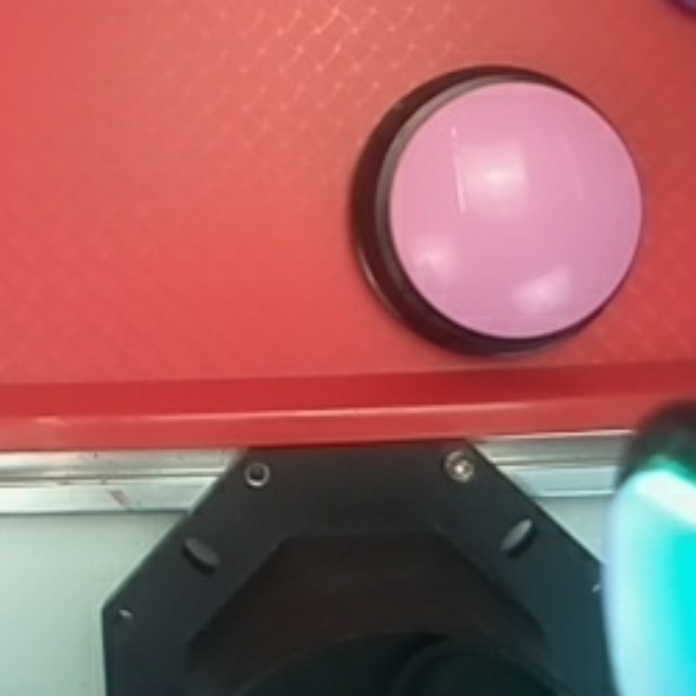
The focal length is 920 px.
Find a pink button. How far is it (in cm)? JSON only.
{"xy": [508, 209], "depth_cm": 25.2}
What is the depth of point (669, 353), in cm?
28.6
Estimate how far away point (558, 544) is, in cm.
26.6
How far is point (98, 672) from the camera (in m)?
0.278
